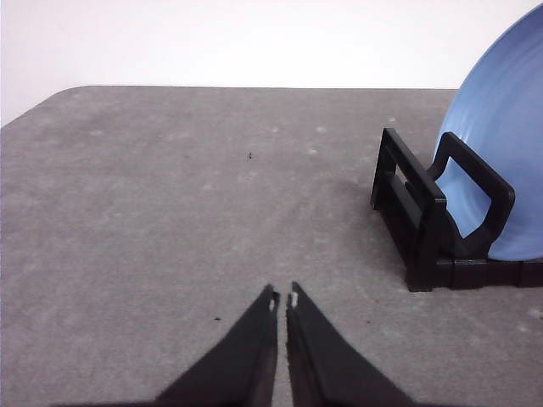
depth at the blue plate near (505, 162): 32cm
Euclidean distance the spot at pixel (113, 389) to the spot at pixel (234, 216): 18cm
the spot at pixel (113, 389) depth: 22cm
